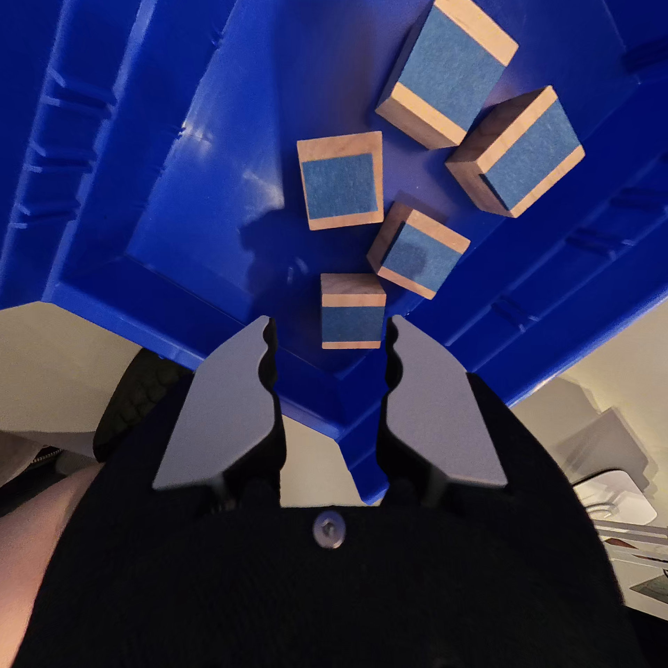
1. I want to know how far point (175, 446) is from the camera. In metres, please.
0.069 metres.
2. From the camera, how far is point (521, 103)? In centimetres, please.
13.1 centimetres.
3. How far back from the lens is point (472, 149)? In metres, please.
0.144 metres.
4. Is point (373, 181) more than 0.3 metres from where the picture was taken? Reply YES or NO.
NO.
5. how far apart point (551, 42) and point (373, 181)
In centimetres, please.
11.9 centimetres.
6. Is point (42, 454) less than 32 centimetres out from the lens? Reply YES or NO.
NO.
